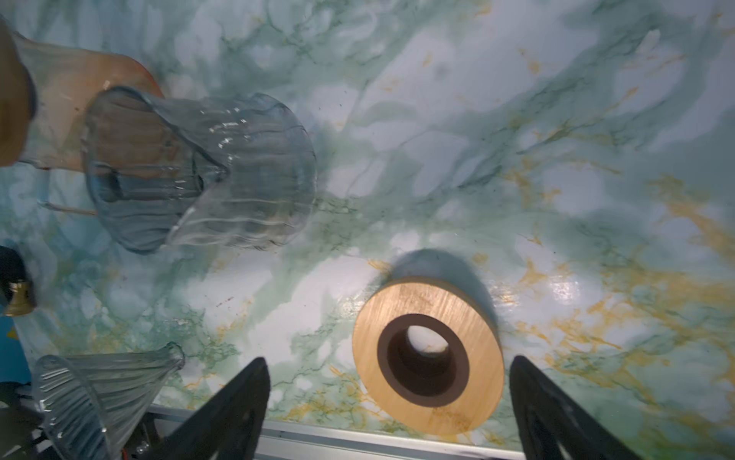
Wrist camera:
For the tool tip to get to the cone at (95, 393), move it 23.3 cm to the left, 11.9 cm down and 6.7 cm forward.
